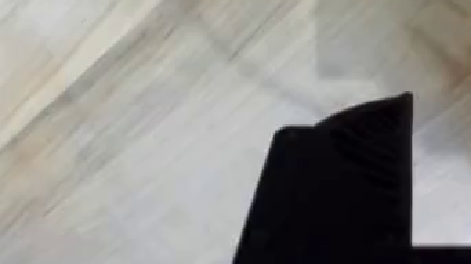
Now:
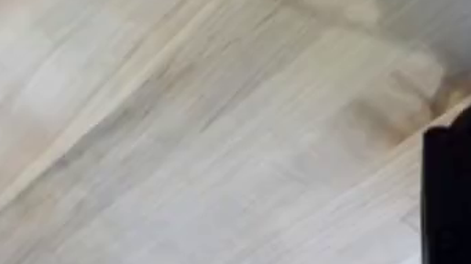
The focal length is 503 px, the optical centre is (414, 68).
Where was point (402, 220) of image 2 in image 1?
[453, 187]
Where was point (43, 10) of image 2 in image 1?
out of view
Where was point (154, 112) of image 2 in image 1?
[176, 34]
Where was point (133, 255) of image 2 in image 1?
[138, 223]
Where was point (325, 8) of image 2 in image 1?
out of view
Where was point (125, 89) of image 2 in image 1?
[145, 2]
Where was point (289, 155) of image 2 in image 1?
[327, 95]
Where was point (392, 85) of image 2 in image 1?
[451, 5]
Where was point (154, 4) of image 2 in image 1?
out of view
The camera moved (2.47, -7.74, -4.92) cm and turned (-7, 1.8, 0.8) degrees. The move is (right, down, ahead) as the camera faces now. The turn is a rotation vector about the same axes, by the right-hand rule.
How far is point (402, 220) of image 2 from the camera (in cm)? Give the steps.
In image 1: (453, 187)
Lens distortion: small
Without the rotation = (453, 187) rotated by (7, -1.8, -0.8) degrees = (438, 123)
Shift in y = 123 − 220 = -97 px
Pixels from centre = 123 − 68 = 55 px
Depth = (focal length × move down − pixels from centre × move ahead) / shift = (503 × (-7.74) − 55 × (-4.92)) / (-97) = (-3893.22 − (-270.6)) / (-97) = -3622.62 / (-97) = 37.3 cm
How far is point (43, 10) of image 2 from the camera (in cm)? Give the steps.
In image 1: out of view, so can't triangulate
Depth by eye ≈ 27.9 cm
